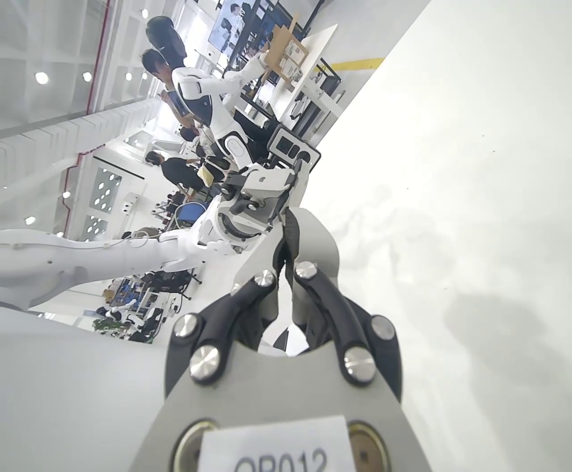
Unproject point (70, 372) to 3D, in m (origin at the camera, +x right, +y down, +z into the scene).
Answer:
(-0.286, 0.192, 0.257)

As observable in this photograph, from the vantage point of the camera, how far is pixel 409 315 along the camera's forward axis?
222mm

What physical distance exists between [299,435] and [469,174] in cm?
29.2

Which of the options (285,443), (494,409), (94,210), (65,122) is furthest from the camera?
(94,210)

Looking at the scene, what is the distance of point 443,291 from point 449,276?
17mm

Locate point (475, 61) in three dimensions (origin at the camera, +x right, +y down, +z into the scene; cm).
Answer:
(25.7, -22.6, 27.5)

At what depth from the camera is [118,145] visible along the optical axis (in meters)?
4.76

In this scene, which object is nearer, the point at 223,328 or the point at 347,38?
the point at 223,328

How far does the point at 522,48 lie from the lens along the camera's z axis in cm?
23.1

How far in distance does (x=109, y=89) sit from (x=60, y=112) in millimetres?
1079

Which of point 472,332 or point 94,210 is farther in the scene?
point 94,210

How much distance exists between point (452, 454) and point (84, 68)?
20.643 ft

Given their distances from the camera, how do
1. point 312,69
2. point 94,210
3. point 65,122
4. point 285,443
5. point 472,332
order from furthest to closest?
point 94,210 > point 65,122 > point 312,69 > point 472,332 > point 285,443

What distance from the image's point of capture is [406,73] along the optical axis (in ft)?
1.25

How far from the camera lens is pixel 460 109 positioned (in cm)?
26.7

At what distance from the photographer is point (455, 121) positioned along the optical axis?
0.27 meters

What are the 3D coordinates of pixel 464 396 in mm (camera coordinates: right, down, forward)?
(146, 142, 166)

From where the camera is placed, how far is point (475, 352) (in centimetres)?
17.1

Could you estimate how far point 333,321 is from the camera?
0.07m

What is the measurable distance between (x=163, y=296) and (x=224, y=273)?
225.9 cm

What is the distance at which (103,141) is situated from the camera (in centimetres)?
435.5

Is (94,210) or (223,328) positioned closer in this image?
(223,328)

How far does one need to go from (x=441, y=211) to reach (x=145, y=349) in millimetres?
501
